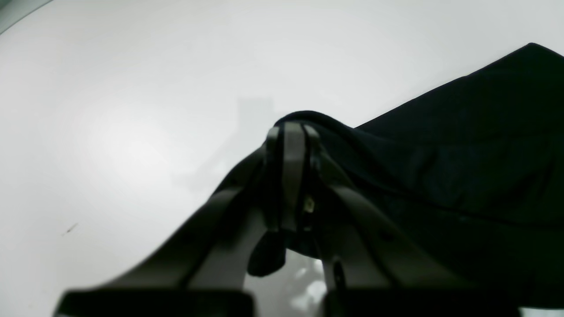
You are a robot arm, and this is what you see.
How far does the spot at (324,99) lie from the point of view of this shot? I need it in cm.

26.8 cm

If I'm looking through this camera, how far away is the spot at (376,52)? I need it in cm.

27.5 cm

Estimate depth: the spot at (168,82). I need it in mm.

284 mm

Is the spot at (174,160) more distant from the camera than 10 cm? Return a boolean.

true

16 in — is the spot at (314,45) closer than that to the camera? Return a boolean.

true

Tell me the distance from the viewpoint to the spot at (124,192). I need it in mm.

259 mm

